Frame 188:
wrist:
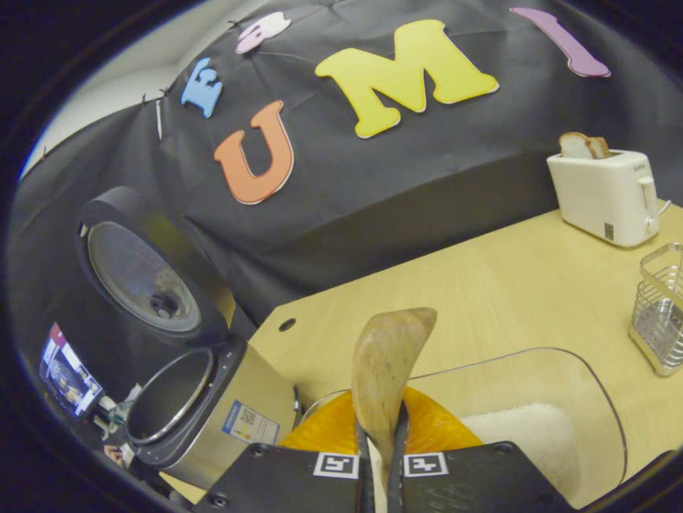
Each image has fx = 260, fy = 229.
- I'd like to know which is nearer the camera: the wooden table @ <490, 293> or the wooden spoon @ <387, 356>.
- The wooden spoon
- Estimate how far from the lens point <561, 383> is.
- 6 in
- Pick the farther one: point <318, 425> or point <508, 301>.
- Point <508, 301>
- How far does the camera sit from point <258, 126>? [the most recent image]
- 27 in
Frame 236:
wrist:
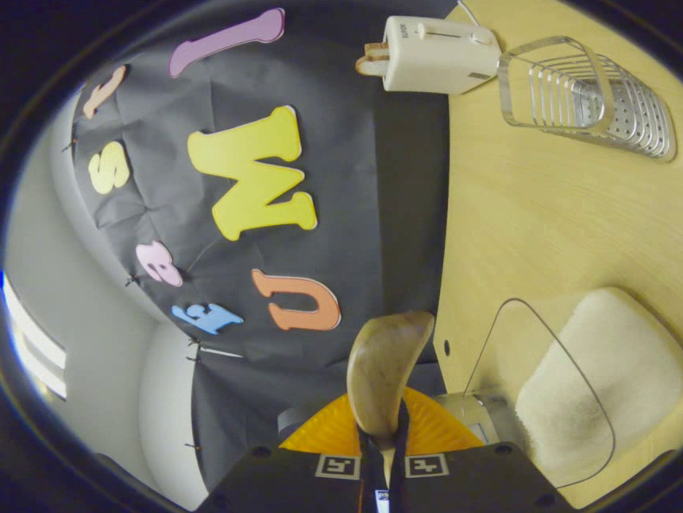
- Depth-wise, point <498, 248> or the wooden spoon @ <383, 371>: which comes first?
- The wooden spoon @ <383, 371>
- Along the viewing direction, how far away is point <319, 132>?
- 21 in
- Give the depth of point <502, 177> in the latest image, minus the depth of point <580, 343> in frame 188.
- 7 in
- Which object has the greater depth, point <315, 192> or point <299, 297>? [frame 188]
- Point <299, 297>
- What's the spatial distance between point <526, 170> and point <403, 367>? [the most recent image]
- 15 in
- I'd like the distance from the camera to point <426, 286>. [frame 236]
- 32 in
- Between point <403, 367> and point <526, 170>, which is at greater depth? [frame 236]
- Point <526, 170>
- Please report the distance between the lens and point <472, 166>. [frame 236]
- 18 in
